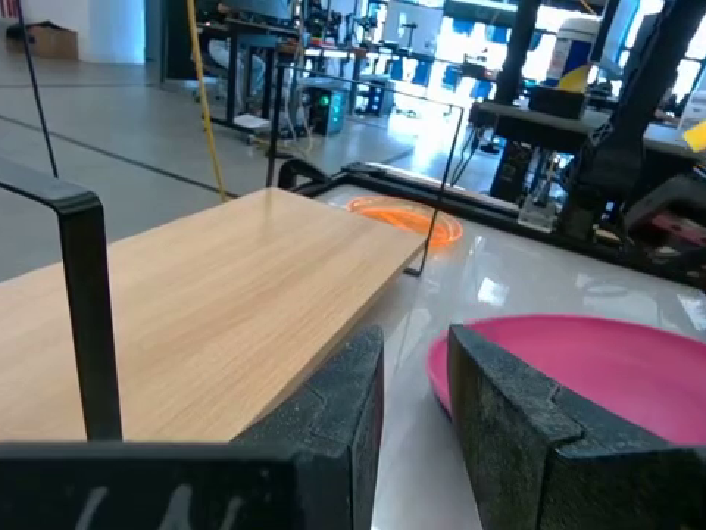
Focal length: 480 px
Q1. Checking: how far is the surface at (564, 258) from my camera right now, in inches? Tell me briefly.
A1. The range from the camera to the surface at (564, 258) is 26 inches.

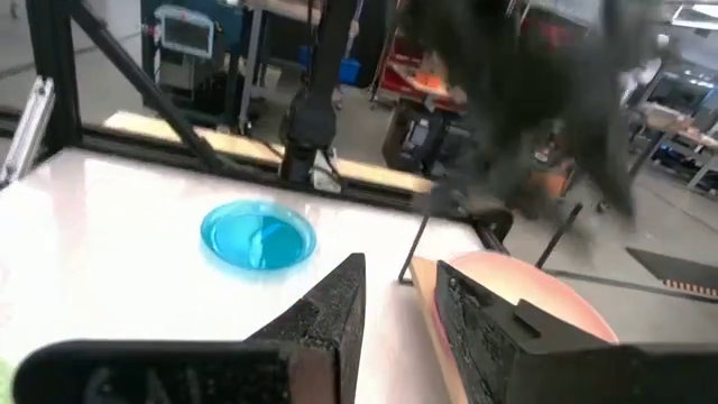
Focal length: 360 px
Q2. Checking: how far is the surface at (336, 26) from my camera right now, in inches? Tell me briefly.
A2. The range from the camera to the surface at (336, 26) is 20 inches.

